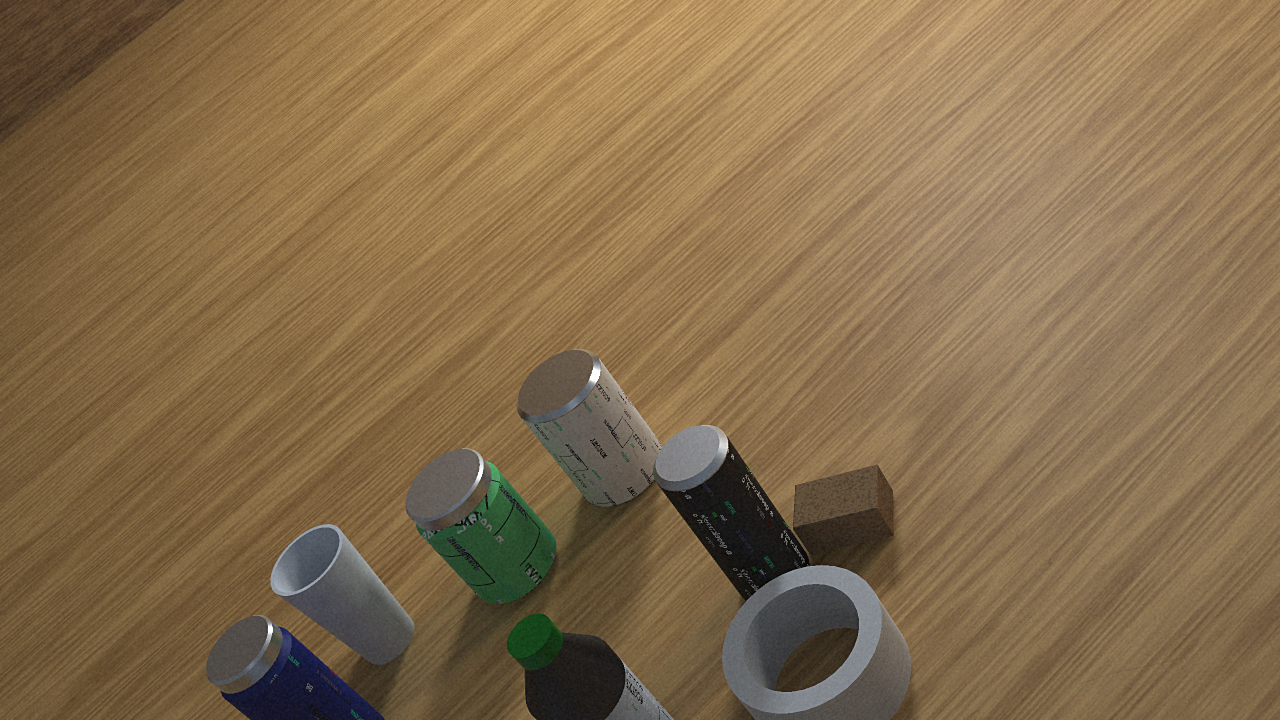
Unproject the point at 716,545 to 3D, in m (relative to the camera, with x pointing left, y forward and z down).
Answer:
(-0.049, 0.857, 0.119)

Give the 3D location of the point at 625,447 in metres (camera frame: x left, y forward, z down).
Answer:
(0.011, 1.016, 0.066)

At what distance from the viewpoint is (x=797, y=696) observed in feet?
2.543

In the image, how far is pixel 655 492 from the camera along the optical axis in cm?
103.7

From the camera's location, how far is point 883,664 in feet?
2.553

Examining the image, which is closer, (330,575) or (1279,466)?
(1279,466)

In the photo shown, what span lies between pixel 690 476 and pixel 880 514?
140 mm

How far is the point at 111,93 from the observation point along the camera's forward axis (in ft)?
8.892

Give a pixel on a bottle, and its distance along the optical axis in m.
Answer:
[577, 676], 0.770 m

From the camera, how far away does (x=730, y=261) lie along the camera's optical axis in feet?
3.959

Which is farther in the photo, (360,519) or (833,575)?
(360,519)

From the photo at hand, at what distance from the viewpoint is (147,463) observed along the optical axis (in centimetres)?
149.1

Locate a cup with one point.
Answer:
(342,594)

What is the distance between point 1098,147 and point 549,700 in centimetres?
62.7

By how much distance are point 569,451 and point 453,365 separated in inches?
13.52

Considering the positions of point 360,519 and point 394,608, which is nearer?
point 394,608

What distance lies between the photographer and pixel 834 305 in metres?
1.089

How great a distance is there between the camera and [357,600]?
1.009 meters

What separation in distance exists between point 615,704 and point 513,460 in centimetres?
40.4
